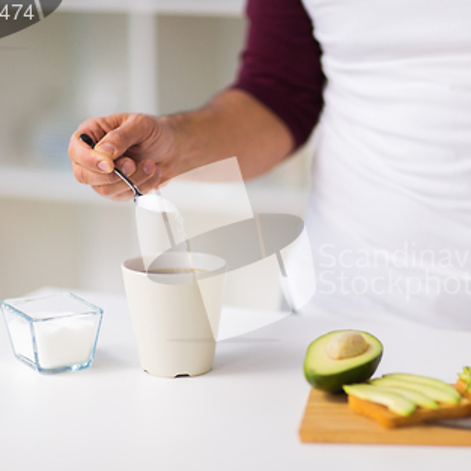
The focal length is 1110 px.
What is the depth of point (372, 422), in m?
0.894
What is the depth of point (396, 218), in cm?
134.2
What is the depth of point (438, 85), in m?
1.287
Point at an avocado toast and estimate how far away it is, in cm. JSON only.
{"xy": [407, 401], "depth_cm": 88.8}
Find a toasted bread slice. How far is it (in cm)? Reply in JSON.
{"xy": [414, 417], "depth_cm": 88.6}
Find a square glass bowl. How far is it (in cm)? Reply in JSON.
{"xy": [53, 331], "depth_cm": 101.7}
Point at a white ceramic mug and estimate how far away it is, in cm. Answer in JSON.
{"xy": [175, 312], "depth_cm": 99.1}
